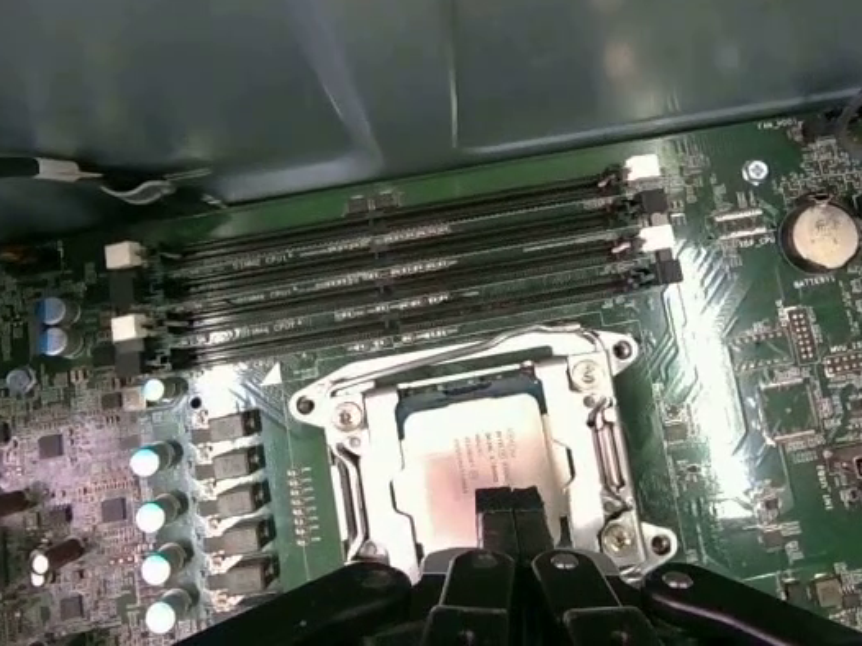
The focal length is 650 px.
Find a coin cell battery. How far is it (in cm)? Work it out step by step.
Position in the image: (820, 233)
Endpoints: (792, 263), (846, 210)
Apparent span = sqrt((846 - 792)**2 + (263 - 210)**2) = 76 px
Real span ~ 2.3 cm
Depth = focal length * real span / apparent span = 650 * 2.3 / 76 = 19.7 cm
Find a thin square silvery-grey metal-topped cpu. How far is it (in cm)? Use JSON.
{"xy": [479, 436], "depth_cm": 18.1}
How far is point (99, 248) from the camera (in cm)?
19.6
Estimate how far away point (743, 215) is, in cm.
19.9
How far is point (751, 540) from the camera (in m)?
0.186
